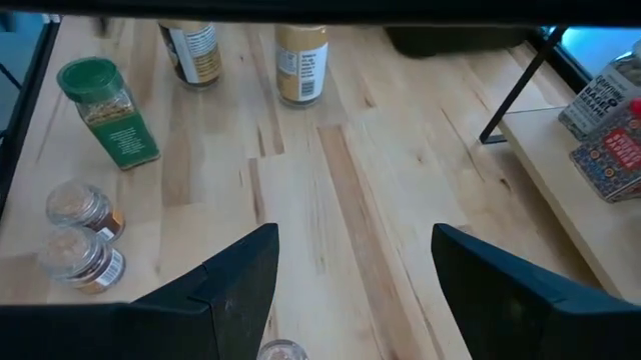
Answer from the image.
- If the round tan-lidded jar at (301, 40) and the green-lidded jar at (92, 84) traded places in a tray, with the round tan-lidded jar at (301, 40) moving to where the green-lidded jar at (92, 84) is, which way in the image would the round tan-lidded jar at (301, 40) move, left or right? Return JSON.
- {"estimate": "left"}
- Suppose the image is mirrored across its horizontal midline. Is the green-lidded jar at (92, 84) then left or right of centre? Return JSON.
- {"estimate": "left"}
